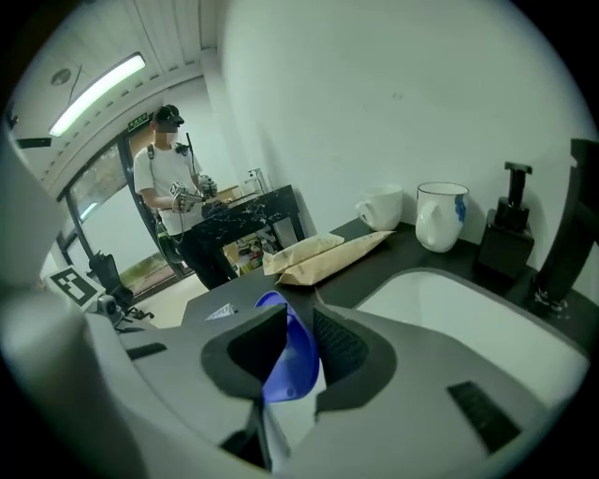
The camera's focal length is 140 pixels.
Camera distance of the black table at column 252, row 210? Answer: Estimated at 601 millimetres.
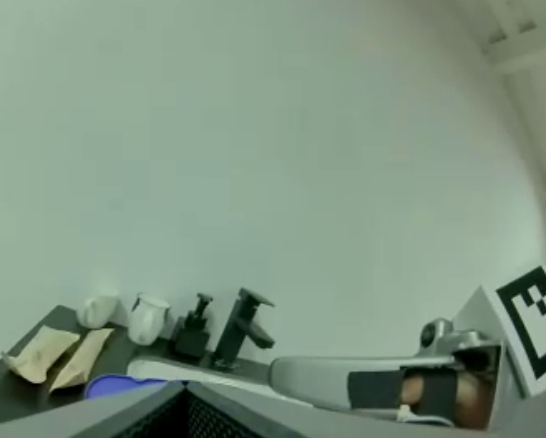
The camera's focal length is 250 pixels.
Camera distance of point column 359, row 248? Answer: Estimated at 671 millimetres.
